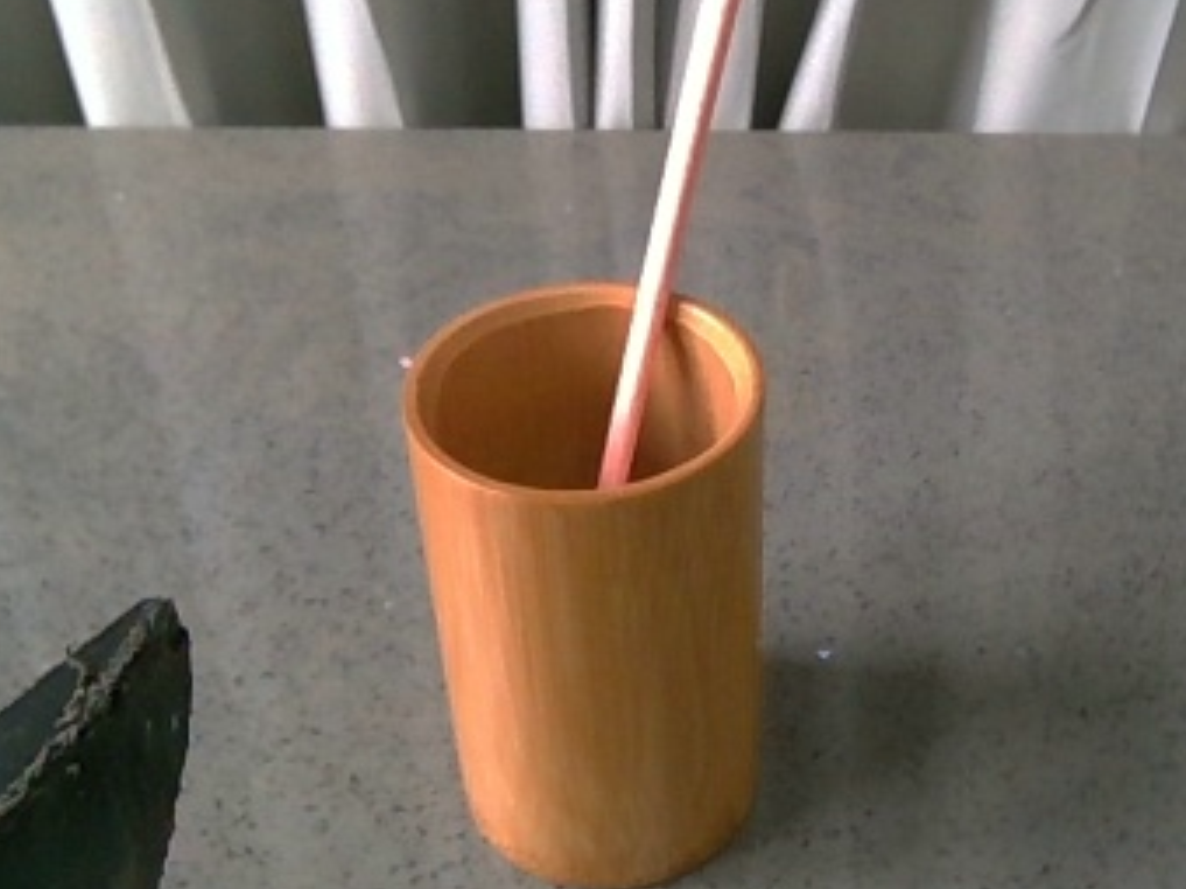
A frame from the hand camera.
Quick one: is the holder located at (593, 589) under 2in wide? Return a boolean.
false
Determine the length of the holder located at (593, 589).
Physically, the holder located at (593, 589) is about 14.9cm in length.
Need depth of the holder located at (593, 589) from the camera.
From where the picture was taken, the holder located at (593, 589) is about 28.9cm away.
